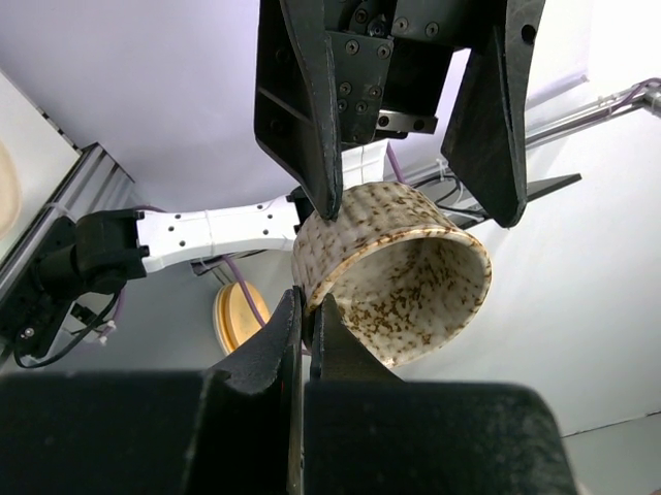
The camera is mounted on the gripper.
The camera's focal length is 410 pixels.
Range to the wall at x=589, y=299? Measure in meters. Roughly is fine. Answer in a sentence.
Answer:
The estimated depth of the wall at x=589, y=299 from the camera is 1.23 meters.
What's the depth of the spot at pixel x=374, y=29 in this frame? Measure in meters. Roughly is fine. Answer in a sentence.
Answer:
The spot at pixel x=374, y=29 is at a depth of 0.19 meters.
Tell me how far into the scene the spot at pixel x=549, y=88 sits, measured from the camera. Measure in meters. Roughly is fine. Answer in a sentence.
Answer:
The estimated depth of the spot at pixel x=549, y=88 from the camera is 0.73 meters.
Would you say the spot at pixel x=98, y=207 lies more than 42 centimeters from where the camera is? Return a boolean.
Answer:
true
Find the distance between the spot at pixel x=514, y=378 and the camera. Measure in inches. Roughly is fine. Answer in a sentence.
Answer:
The range from the camera to the spot at pixel x=514, y=378 is 60 inches.
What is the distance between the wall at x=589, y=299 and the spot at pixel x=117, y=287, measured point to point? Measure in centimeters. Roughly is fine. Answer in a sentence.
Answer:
The vector from the wall at x=589, y=299 to the spot at pixel x=117, y=287 has a length of 129 centimeters.
